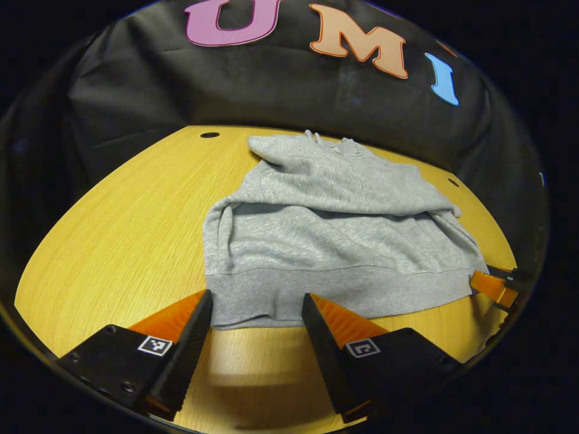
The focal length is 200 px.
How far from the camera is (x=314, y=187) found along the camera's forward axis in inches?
9.11

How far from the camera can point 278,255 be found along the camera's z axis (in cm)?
16.5

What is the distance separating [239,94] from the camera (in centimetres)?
43.9

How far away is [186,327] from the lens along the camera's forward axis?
7.7 cm

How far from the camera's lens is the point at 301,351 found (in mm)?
109

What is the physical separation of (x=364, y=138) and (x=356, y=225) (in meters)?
0.48

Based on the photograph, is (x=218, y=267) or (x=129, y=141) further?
(x=129, y=141)

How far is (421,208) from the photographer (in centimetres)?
23.8

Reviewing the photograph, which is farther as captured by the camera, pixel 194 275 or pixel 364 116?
pixel 364 116

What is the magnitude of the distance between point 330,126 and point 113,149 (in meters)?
0.72

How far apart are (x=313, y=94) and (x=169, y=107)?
0.45 meters

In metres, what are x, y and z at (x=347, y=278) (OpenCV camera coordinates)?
(0.052, 0.060, 0.157)

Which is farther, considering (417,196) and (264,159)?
(264,159)

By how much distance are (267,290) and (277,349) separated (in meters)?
0.05

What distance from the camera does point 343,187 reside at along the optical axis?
23.3 centimetres

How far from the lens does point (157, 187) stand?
232 millimetres

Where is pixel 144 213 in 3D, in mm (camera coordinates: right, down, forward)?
(-176, -7, 188)
